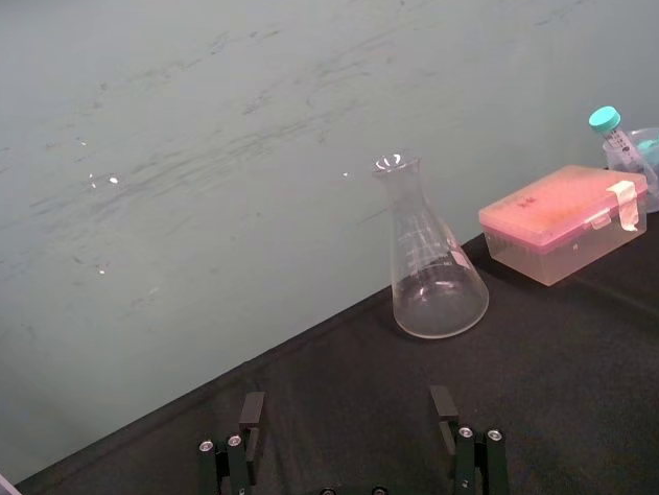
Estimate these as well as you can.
[request] Is the spot at [566, 22] farther from the camera than the spot at [520, 392], or is it the other way around?
[reply] the spot at [566, 22]
[request] Along the viewing direction, how far away is the spot at [236, 86]?
[reply] about 54.5 centimeters
[request] How far apart, point to point, are the spot at [274, 174] and the spot at [236, 86]?
[reply] about 12.6 centimeters
[request] From where this photo was taken, how far away is the spot at [44, 181]?
[reply] about 51.5 centimeters
[request] camera to the spot at [642, 337] distance pls
[reply] about 25.4 centimeters
[request] Distance between the spot at [642, 337] and the spot at [566, 22] please
[reply] about 59.0 centimeters
[request] I want to know how far the spot at [274, 174] is from the camera.
[reply] about 59.1 centimeters
